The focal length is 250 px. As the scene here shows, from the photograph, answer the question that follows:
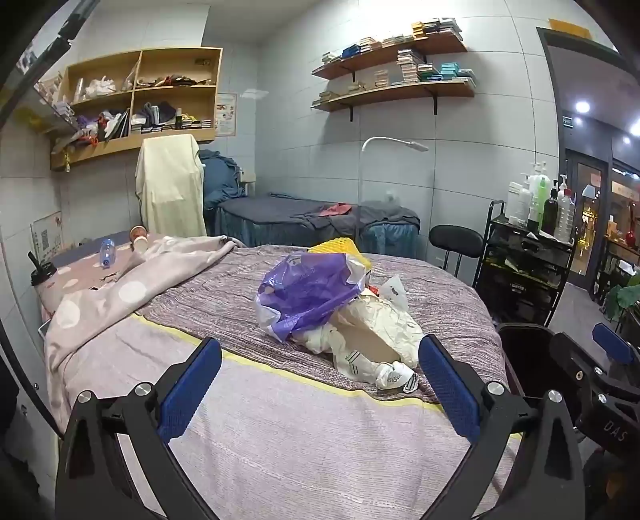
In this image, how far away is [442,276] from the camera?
48.5cm

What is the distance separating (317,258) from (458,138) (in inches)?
49.18

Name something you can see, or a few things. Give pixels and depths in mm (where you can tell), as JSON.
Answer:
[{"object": "dotted blanket", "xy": [120, 292], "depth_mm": 402}, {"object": "purple plastic bag", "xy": [304, 292], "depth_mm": 336}, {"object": "lidded drink cup", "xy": [42, 276]}, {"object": "small white wrapper", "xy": [394, 376], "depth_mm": 227}, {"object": "plastic bottle", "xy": [107, 250]}]

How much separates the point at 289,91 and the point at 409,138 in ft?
5.067

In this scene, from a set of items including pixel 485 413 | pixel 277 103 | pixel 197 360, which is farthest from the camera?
pixel 277 103

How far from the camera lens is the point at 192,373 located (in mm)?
78

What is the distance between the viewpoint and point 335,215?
1046mm

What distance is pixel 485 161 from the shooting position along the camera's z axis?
3.200ft

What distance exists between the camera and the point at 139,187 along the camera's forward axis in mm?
1194

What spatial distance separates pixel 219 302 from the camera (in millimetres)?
447

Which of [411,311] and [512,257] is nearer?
[411,311]

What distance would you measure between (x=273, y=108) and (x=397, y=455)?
9.820ft

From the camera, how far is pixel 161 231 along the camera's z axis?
1.302 metres

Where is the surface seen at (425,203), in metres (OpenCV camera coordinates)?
(0.618, -0.382, 1.328)

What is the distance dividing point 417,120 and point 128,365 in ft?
5.382

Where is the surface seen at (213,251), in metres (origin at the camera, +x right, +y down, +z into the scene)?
(-0.354, -0.054, 0.751)

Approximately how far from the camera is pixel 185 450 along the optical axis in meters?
0.147

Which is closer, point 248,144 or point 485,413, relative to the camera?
point 485,413
